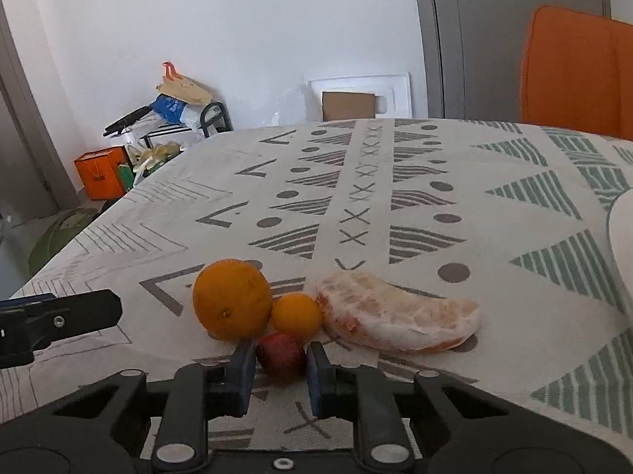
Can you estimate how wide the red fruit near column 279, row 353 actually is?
1.7 cm
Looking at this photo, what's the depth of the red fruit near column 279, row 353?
13.1 cm
